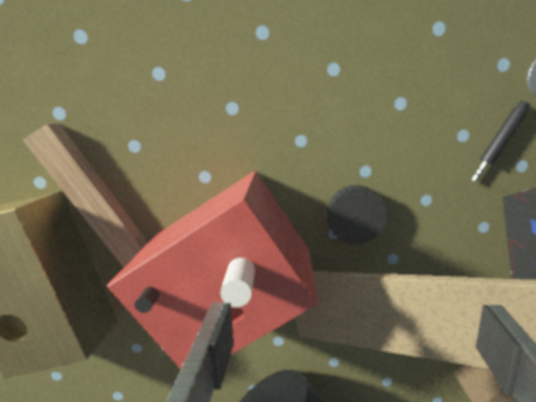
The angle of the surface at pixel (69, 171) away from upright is 89°.
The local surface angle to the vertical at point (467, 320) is 54°.
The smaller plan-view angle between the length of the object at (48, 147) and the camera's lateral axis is 59°.
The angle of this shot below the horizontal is 76°.
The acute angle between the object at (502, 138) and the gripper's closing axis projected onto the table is 62°.
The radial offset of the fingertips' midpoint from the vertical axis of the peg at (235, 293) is 5.1 cm.
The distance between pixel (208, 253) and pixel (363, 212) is 10.7 cm.
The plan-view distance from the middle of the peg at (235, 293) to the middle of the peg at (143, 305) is 4.6 cm.
